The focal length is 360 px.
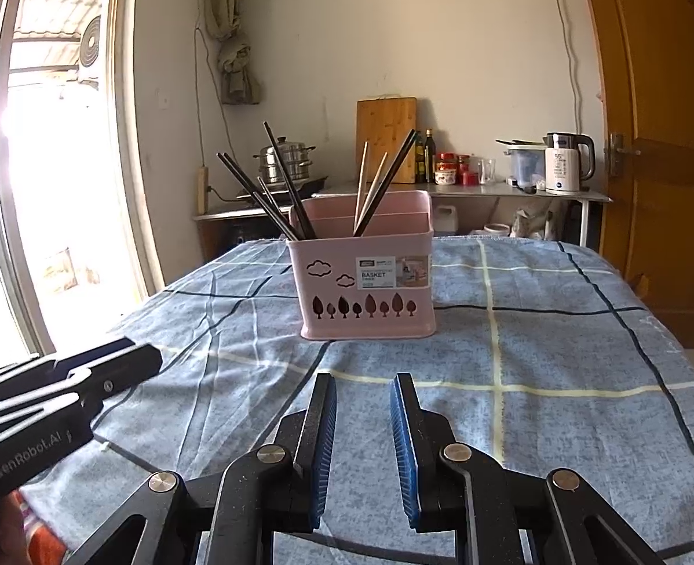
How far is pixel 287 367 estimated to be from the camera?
1.087 ft

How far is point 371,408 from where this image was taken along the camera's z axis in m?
0.268

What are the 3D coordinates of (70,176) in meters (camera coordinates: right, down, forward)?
(-2.564, -1.005, 2.454)

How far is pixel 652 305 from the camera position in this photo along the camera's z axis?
1197 mm

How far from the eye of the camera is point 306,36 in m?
1.613

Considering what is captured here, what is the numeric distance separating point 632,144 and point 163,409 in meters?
1.654

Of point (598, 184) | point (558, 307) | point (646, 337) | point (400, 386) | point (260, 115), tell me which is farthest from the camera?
point (260, 115)

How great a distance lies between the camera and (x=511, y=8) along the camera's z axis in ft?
4.055

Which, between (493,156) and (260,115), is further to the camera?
(260,115)

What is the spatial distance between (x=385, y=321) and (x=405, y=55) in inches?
65.63

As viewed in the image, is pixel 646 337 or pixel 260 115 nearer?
pixel 646 337

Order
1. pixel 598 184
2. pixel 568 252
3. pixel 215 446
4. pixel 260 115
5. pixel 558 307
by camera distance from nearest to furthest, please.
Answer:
pixel 215 446, pixel 558 307, pixel 568 252, pixel 598 184, pixel 260 115

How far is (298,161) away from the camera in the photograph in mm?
1601

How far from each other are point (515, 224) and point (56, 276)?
14.415 feet

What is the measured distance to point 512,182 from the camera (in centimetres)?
142.6

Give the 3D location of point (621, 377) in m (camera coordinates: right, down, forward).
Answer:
(0.243, 0.082, 0.239)

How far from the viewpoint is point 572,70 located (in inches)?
49.44

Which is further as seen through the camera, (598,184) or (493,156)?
(493,156)

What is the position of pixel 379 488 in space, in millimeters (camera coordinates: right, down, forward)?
(19, 127, 194)

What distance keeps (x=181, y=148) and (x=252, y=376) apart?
155.2 centimetres

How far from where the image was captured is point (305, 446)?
83 mm

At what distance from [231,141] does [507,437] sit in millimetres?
1979

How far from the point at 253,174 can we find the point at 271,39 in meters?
0.825
